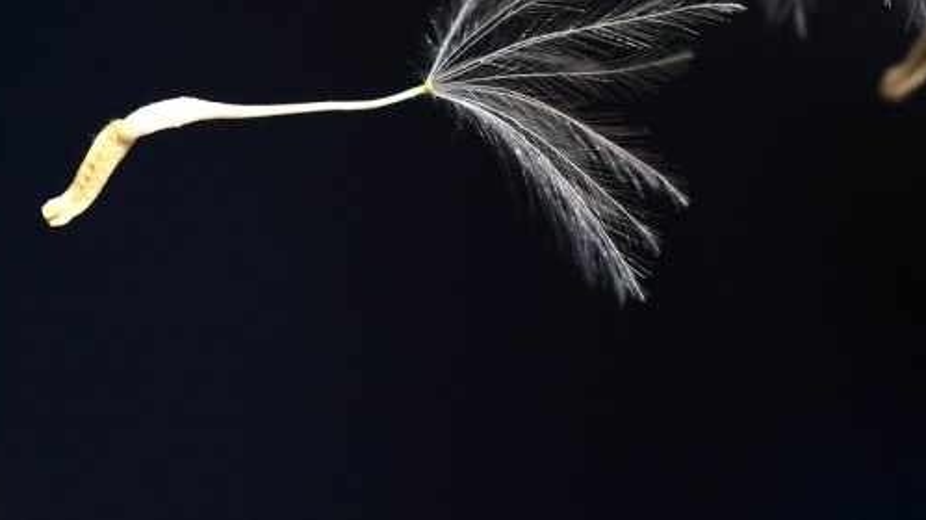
Depth to the dandelion seed at (527, 77), please.
64 mm.

